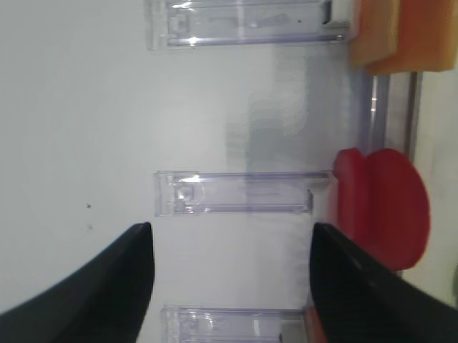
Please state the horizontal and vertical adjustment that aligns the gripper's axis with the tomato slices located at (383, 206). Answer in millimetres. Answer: The alignment correction needed for the tomato slices located at (383, 206) in the gripper frame is 92 millimetres right and 35 millimetres down.
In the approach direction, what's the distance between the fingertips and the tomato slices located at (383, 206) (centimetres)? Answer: Measured along the approach axis, the fingertips are short of the tomato slices located at (383, 206) by 8.1 centimetres.
